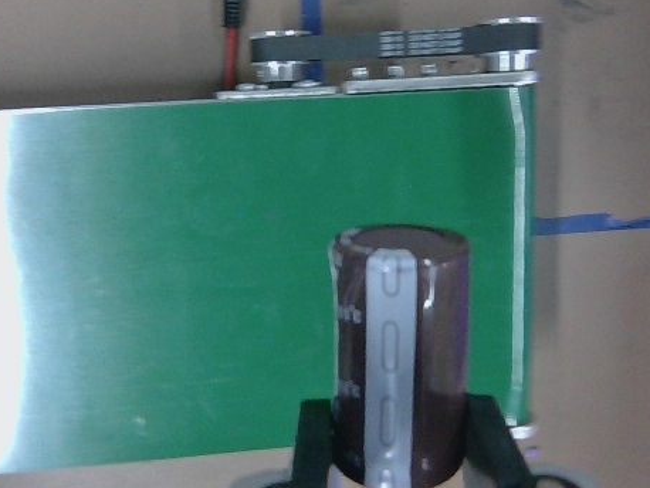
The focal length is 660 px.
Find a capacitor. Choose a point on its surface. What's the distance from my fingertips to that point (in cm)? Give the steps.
Where the fingertips would meet: pixel (396, 438), depth ≈ 16.0 cm
Capacitor: pixel (402, 277), depth ≈ 13.2 cm
Forward = object depth − fingertip depth = 13.2 − 16.0 = -2.8 cm
Right of the fingertips ≈ -0.1 cm
Down from the fingertips ≈ -4.3 cm
Distance = √(forward² + right² + down²) = √((-2.8)² + (-0.1)² + (-4.3)²) = 5.1 cm
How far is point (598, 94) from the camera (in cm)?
33.9
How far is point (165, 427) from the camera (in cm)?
27.7
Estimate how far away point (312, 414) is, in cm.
14.6
